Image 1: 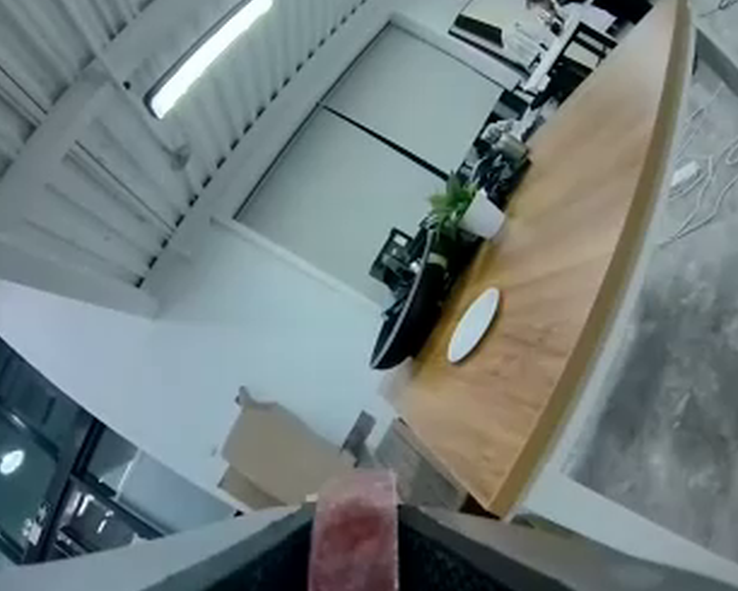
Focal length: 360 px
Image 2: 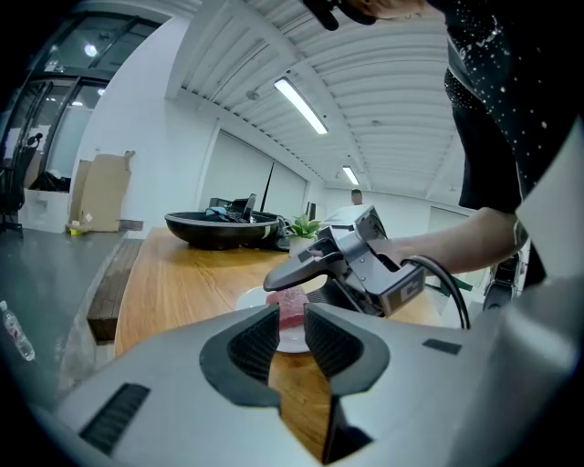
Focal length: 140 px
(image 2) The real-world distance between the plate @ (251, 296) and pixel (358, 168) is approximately four hundred eleven centimetres.
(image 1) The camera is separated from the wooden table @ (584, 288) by thirty-nine centimetres.
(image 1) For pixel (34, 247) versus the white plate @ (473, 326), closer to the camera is the white plate @ (473, 326).
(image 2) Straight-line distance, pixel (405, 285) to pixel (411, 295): three centimetres.
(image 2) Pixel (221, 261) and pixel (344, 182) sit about five hundred thirty-nine centimetres from each other.
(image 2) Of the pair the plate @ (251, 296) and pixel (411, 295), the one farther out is the plate @ (251, 296).
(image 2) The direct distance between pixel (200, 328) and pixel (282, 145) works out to four hundred twenty-nine centimetres.
